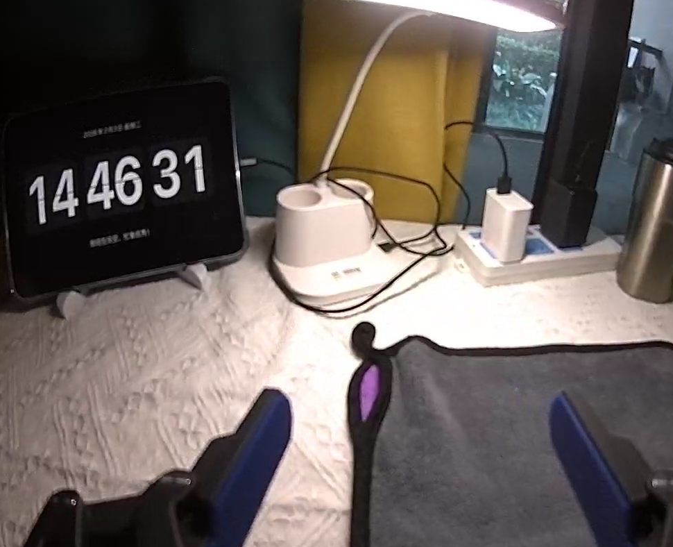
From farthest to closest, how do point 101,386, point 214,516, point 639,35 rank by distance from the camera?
point 639,35 → point 101,386 → point 214,516

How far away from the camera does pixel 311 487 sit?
21.9 cm

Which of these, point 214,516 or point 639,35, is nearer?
point 214,516

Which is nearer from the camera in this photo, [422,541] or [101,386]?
[422,541]

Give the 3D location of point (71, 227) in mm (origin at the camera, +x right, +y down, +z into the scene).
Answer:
(-258, -45, 349)

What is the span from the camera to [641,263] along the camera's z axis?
1.145ft

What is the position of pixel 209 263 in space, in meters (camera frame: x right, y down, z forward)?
(-0.129, -0.011, 0.418)

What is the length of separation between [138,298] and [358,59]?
0.959 ft

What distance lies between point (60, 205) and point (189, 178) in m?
0.14

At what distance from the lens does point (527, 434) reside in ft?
0.76

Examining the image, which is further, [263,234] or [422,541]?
[263,234]

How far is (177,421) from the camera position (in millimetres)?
257

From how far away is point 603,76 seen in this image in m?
0.44

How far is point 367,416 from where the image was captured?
260 mm

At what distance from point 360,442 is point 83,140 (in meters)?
0.37

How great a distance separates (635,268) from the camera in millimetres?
357

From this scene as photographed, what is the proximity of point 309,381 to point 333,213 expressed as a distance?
0.16 metres

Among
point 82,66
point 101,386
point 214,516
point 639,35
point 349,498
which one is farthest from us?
point 639,35

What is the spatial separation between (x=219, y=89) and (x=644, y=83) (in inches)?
90.79

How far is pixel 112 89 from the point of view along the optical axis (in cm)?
37.4

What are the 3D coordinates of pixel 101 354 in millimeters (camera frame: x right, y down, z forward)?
(-195, 62, 305)

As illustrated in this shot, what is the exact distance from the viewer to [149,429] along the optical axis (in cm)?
25.0

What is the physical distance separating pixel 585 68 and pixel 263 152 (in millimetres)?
418
